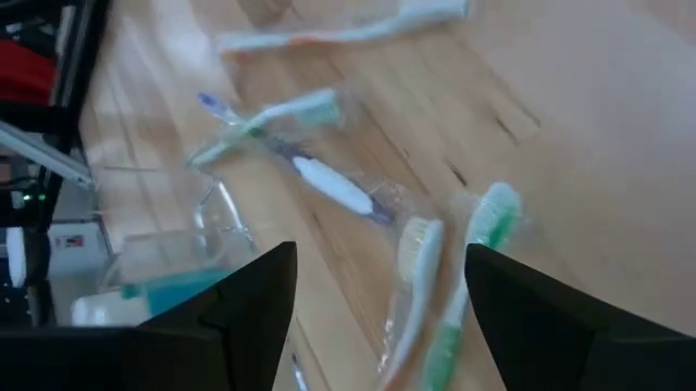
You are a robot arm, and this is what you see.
Roughly how far is the spot at pixel x=470, y=289 from the pale thin toothbrushes at x=421, y=284 in the actual scene (mm)?
That's roughly 62 mm.

What's the distance from my viewpoint to the spot at pixel x=371, y=62 (mm)?
I'd say 183 mm.

Please tell me the depth of the pale thin toothbrushes at x=421, y=284 as seen from the camera. Report lengths in mm.
The depth is 160 mm.

Tell which is farther away: the spot at pixel x=321, y=265 or the spot at pixel x=201, y=186.
I'd go with the spot at pixel x=201, y=186.

Which is nearer in depth, the spot at pixel x=470, y=289 or the spot at pixel x=529, y=368?
The spot at pixel x=529, y=368 is nearer the lens.

